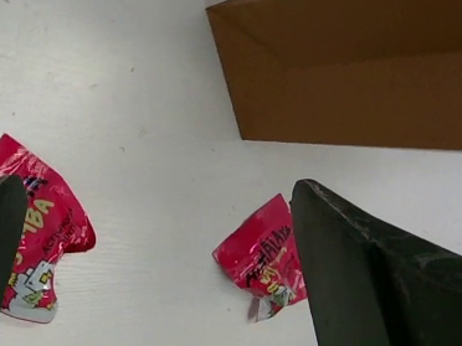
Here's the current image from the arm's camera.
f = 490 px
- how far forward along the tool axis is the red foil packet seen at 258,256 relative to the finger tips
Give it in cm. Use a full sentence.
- The along-axis distance from the fingertips to the red foil packet seen at 258,256 works out to 9.6 cm.
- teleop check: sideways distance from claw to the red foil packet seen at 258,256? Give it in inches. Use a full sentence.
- The arm's lateral step to align the jaws with the red foil packet seen at 258,256 is 3.0 in right.
